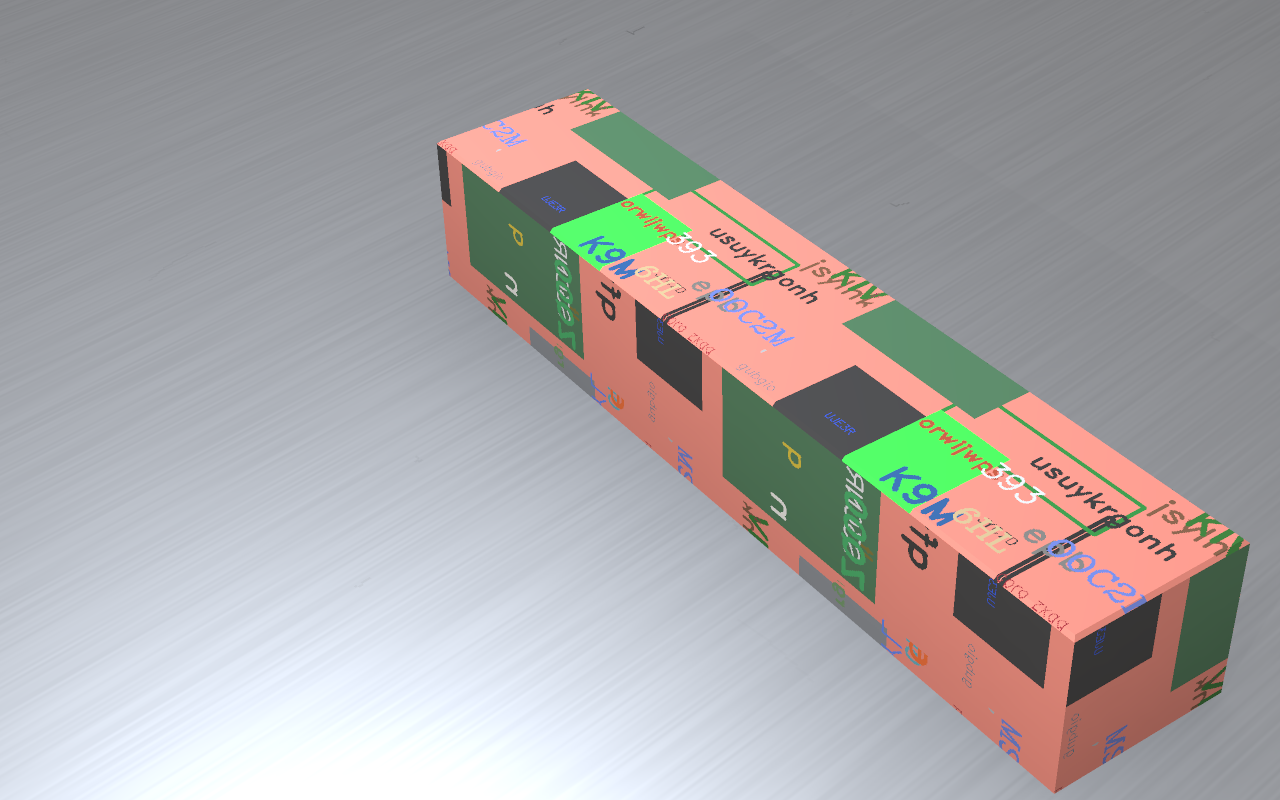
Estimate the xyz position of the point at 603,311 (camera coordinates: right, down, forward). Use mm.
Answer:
(-8, -19, 451)

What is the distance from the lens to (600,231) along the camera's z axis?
1.498 feet

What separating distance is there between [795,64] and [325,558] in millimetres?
233

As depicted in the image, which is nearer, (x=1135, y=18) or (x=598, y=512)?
(x=598, y=512)

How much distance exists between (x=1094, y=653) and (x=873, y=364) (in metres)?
0.082

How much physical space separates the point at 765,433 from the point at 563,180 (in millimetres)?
93

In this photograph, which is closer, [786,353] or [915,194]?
[786,353]

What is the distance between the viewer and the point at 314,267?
1.699 feet

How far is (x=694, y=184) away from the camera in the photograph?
47.1cm

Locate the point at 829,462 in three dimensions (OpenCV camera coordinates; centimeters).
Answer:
(3.5, 1.2, 39.7)

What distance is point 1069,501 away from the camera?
0.380 meters

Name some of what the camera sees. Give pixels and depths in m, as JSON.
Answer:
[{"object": "box", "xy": [851, 437], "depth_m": 0.397}]

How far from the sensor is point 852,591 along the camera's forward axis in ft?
1.335

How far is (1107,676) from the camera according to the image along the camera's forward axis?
0.365 m

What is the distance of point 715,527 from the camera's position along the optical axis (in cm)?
43.6

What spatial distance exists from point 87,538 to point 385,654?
0.245 ft

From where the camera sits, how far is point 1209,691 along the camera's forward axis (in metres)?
0.390

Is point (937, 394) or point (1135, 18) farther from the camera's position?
point (1135, 18)
